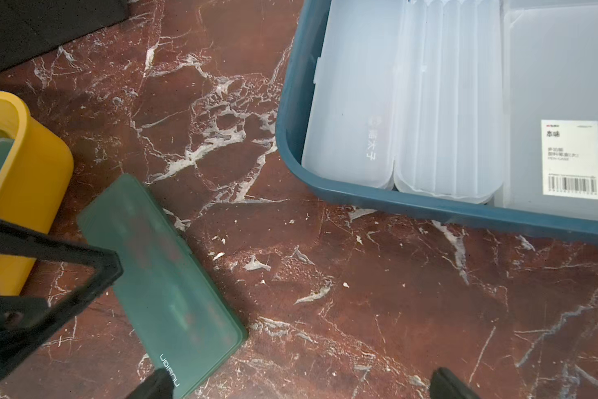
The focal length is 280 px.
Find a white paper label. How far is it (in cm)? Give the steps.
Position in the image: (569, 138)
Opposite edges: (571, 121), (573, 197)
Apparent size = sqrt((573 - 571)^2 + (197 - 121)^2) = 76 px
True size ≈ 5.4 cm
Distance = focal length * true size / apparent size = 280 * 5.4 / 76 = 19.9 cm
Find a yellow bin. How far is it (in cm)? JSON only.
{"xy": [32, 182], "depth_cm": 26.8}
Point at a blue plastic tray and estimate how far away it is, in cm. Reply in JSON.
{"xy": [410, 206], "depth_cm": 18.4}
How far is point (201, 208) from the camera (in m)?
0.288
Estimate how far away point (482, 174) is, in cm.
20.0
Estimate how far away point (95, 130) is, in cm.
33.8
